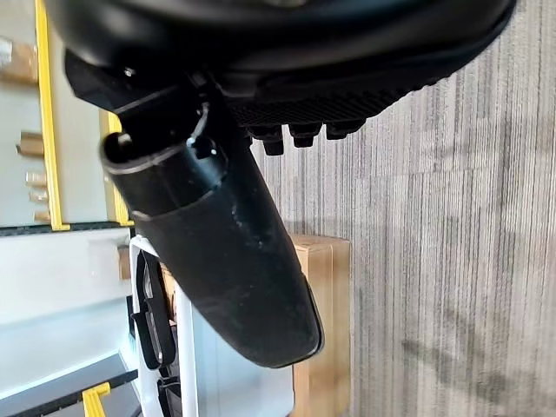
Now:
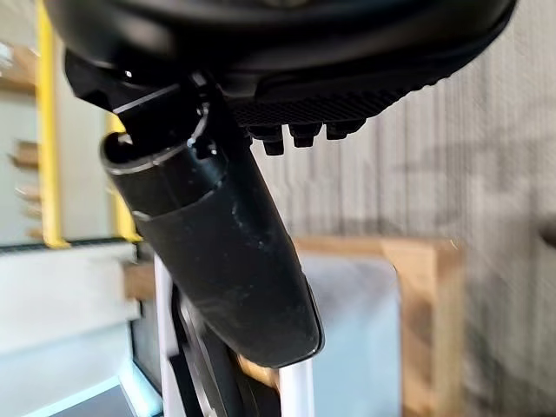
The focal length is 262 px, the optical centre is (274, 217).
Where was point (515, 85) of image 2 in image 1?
[385, 135]
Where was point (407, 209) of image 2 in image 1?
[321, 218]
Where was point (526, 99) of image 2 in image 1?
[391, 146]
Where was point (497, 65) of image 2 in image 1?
[376, 118]
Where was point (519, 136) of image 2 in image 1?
[385, 173]
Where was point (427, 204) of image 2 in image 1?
[332, 216]
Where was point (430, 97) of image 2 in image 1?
hidden
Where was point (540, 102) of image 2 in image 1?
[398, 150]
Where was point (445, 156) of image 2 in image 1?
[343, 181]
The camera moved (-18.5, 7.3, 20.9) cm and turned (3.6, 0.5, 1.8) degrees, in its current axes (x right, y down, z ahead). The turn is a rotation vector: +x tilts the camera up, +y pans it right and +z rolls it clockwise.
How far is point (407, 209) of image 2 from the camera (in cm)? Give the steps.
In image 1: (321, 218)
Lens distortion: small
Without the rotation = (321, 218) rotated by (-3.6, -0.5, -1.8) degrees = (319, 233)
Parallax in x = 319 - 407 = -88 px
Pixels from centre = 319 - 274 = 45 px
Depth = (focal length · move right - pixels from centre · move ahead) / parallax = (262 · (-18.5) - 45 · 20.9) / (-88) = (-4847 - 940.5) / (-88) = -5787.5 / (-88) = 65.8 cm
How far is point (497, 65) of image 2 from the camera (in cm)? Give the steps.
In image 1: (376, 118)
Lens distortion: small
Without the rotation = (376, 118) rotated by (-3.6, -0.5, -1.8) degrees = (368, 134)
Parallax in x = 368 - 497 = -129 px
Pixels from centre = 368 - 274 = 94 px
Depth = (focal length · move right - pixels from centre · move ahead) / parallax = (262 · (-18.5) - 94 · 20.9) / (-129) = (-4847 - 1964.6) / (-129) = -6811.6 / (-129) = 52.8 cm
